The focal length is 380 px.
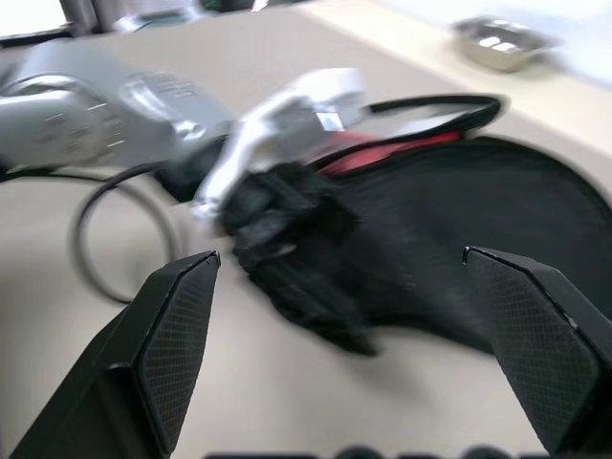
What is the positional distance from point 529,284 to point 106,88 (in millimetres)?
213

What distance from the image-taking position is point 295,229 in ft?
0.692

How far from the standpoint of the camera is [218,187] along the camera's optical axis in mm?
211

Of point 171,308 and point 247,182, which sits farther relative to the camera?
point 247,182

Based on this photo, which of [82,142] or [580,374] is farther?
[82,142]

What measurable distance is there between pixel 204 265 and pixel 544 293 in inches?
2.91

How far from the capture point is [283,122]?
0.198m

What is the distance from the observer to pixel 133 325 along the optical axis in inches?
2.60

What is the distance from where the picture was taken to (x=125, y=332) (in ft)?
0.213

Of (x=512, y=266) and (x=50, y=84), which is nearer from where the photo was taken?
(x=512, y=266)

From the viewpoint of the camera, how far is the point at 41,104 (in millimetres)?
187

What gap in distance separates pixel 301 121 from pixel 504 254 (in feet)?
0.431

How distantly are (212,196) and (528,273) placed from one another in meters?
0.168

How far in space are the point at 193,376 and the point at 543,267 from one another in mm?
81

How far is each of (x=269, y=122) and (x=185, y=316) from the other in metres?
0.141

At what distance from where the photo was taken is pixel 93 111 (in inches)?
7.82

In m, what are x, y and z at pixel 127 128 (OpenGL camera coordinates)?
(-0.098, 0.057, -0.213)

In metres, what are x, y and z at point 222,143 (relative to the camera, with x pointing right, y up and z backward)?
(-0.047, 0.051, -0.224)

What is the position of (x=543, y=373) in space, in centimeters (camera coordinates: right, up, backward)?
(4.7, -2.8, -7.2)

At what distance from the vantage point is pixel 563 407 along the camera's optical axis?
67mm

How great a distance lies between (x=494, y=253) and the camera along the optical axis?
0.305 feet
